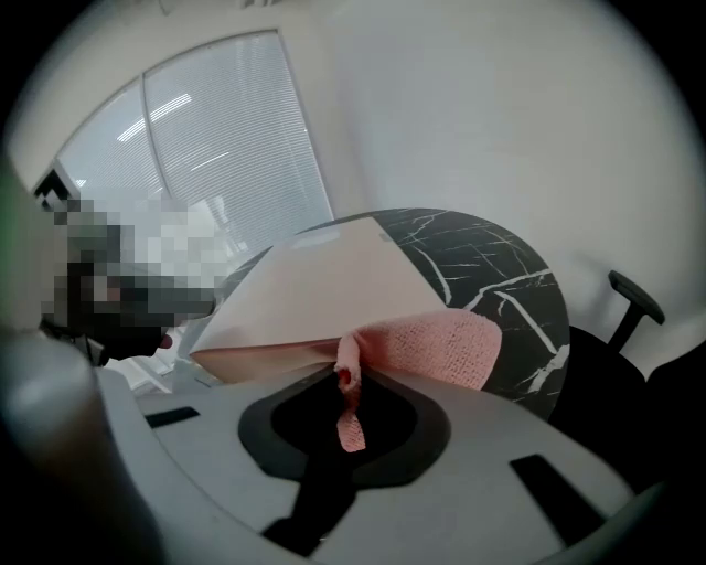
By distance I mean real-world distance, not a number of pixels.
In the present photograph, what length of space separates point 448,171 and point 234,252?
1.42 m

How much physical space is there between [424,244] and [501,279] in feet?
0.54

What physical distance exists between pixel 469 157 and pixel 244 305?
84.4 cm

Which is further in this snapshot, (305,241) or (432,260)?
(305,241)

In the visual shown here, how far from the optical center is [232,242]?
105.4cm

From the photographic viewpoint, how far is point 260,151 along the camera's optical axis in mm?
897

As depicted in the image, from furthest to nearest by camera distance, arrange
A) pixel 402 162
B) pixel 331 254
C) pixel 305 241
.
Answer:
pixel 402 162
pixel 305 241
pixel 331 254

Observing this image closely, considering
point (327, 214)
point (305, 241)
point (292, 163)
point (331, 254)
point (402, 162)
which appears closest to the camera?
point (331, 254)

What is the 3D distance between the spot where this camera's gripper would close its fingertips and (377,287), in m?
0.07

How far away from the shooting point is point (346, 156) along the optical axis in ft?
3.65

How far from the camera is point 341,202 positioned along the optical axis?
1294mm

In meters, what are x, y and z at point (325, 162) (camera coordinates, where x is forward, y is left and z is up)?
(1.107, 0.199, 0.900)

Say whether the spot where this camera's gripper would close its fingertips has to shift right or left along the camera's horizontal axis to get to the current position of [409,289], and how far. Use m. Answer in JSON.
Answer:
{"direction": "right", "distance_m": 0.058}

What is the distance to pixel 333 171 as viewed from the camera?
1155 mm

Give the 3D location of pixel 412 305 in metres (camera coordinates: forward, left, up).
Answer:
(0.132, -0.049, -0.020)

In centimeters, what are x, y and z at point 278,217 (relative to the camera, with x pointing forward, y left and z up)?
(115.1, 55.4, 47.4)

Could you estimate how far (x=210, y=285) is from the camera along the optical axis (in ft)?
3.52

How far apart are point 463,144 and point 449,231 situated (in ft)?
1.61

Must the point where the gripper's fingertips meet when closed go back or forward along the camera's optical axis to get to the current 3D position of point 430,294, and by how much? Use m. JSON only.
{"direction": "forward", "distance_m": 0.030}

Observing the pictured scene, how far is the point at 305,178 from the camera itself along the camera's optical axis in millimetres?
1117

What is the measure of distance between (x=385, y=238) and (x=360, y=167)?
1221 millimetres

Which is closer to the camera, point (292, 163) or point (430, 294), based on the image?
point (430, 294)

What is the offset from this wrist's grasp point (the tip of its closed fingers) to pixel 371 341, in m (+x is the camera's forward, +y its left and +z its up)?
(0.003, -0.020, 0.011)

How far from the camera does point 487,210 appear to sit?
533 millimetres

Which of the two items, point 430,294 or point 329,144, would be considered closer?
point 430,294

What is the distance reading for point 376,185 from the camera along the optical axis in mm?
1108

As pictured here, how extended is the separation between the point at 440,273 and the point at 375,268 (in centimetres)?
12.3
